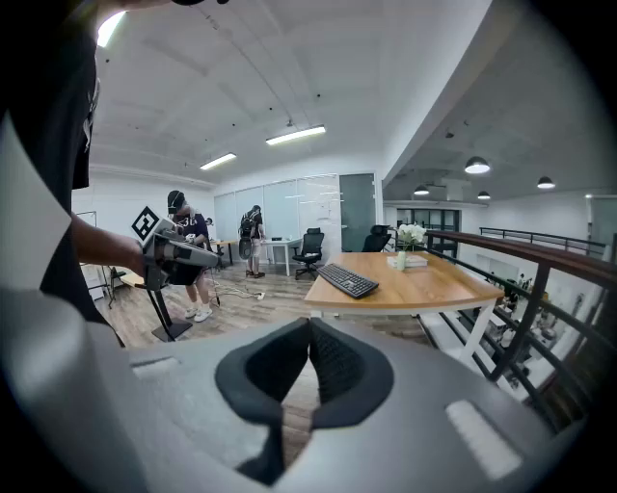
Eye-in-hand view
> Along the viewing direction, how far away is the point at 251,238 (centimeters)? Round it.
About 288cm
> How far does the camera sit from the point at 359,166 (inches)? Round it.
About 129in
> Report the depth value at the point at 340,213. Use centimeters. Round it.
About 357cm
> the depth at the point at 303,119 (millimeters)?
About 2624mm
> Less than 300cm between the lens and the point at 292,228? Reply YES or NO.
NO
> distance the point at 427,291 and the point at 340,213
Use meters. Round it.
About 3.19m
